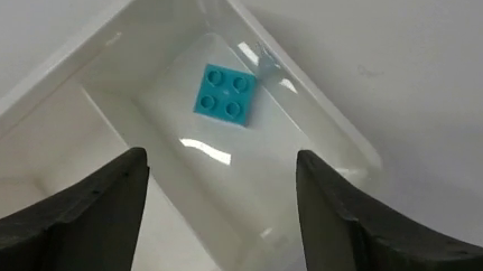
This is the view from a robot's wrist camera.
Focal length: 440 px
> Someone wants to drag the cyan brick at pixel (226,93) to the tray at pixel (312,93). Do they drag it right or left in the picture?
Right.
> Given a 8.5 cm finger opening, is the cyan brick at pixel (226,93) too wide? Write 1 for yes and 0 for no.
0
